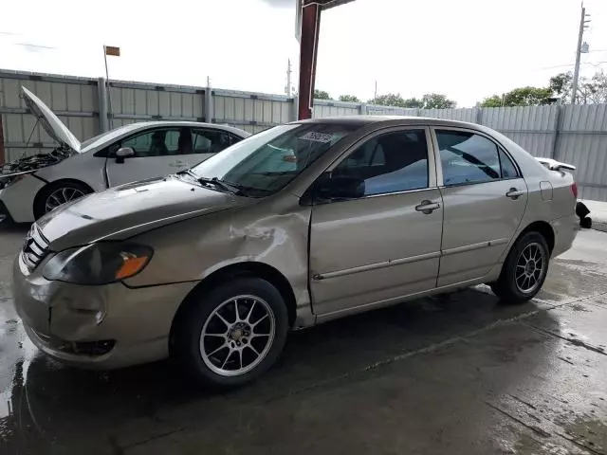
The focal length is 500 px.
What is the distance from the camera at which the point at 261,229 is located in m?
2.70

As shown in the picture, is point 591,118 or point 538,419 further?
point 591,118

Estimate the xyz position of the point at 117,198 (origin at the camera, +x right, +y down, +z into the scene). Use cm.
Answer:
(-114, -18, 305)

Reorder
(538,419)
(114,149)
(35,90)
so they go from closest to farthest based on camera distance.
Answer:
(538,419), (114,149), (35,90)

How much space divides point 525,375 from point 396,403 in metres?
0.92

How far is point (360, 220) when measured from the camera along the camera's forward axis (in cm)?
302

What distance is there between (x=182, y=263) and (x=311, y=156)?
110 cm

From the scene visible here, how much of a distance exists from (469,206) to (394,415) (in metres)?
1.66

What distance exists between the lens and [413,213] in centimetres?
326

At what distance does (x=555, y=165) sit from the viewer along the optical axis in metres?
4.57

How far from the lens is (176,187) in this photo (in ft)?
10.4

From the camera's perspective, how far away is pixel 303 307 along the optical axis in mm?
2928

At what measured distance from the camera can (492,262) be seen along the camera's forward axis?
3.87 m

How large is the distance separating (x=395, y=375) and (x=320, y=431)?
0.74 metres

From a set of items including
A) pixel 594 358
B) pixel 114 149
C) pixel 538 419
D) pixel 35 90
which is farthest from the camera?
pixel 35 90

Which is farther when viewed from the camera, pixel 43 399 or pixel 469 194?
pixel 469 194

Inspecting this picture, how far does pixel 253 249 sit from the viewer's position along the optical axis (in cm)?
266

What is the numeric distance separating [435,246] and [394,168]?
0.62 m

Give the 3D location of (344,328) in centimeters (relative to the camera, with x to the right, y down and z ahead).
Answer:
(30, 74, 366)

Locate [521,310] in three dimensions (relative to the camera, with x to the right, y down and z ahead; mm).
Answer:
(1817, 693, 4152)

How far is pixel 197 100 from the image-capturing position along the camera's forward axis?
12.0 m

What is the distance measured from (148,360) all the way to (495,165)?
2884mm

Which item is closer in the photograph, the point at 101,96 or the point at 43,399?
the point at 43,399
